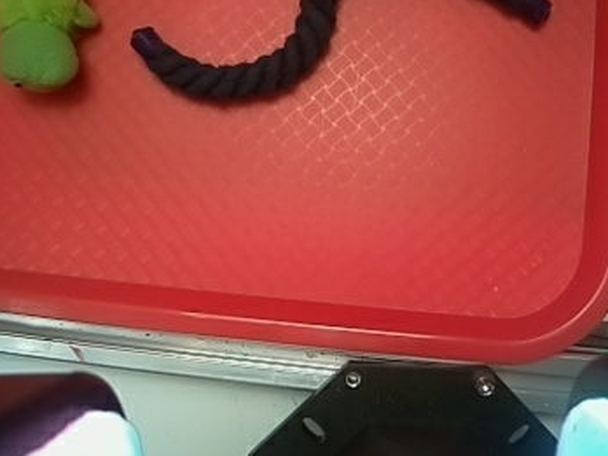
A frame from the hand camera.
i need the depth for the green animal @ [39, 18]
Measure in centimetres. A rough figure will do. Format: JSON
=> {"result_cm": 26}
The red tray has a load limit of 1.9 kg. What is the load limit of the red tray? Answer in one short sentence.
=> The red tray's load limit is 1.9 kg.
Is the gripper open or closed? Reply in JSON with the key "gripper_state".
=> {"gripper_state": "open"}
What's the depth to the spot at pixel [605, 23], in centimetres? A rough figure will do. Format: JSON
=> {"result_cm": 26}
Checking: how far is the green animal @ [39, 18] from the spot at pixel [430, 367], in centimetres? A rough figure will do. Format: JSON
=> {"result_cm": 24}
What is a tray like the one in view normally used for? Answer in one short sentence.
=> It is normally used for carrying or holding items such as food and dishes.
Estimate the distance between the camera and the spot at pixel [528, 196]. Measure in centimetres. A rough figure will do. Format: JSON
=> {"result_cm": 27}
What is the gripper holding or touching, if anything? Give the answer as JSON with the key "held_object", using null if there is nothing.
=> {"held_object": null}
